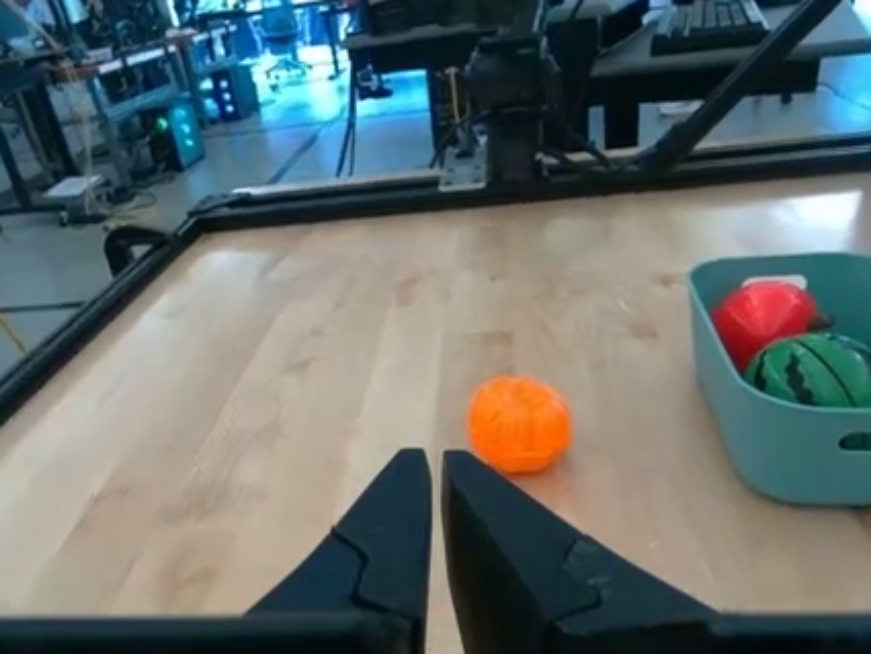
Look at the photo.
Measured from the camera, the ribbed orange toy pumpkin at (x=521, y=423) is 32 cm away.
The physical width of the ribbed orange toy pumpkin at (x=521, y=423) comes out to 5 cm.
